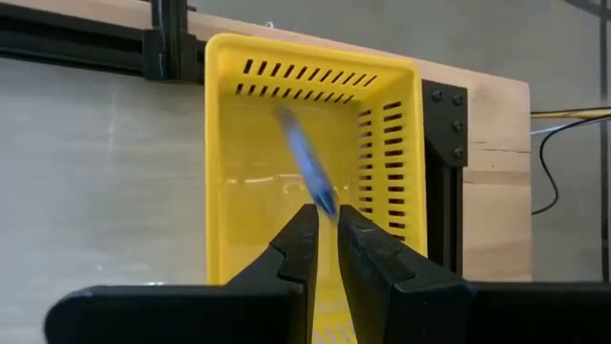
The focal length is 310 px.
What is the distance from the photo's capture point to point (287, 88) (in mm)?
184

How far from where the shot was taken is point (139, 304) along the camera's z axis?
3.3cm

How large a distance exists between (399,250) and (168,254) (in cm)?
14.6

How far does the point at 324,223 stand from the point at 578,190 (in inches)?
78.66

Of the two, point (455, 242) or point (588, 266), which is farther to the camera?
point (588, 266)

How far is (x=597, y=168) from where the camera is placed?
1.669 metres

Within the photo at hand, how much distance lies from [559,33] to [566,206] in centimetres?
89.1

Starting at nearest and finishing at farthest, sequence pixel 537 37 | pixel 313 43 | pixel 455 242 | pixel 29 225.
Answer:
pixel 29 225, pixel 313 43, pixel 455 242, pixel 537 37

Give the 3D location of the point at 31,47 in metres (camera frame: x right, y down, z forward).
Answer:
(-0.133, -0.060, 0.149)

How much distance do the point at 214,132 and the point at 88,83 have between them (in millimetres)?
91

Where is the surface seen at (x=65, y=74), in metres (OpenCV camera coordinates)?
(-0.126, -0.051, 0.162)

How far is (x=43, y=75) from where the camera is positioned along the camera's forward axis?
0.518 ft

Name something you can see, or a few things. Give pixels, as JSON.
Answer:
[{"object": "blue crayon", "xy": [305, 157]}]

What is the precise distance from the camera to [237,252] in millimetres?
185

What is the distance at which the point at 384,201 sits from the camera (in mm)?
195

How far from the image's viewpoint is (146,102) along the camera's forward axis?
0.175 metres

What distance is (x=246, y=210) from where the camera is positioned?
188mm

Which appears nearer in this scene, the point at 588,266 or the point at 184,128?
the point at 184,128
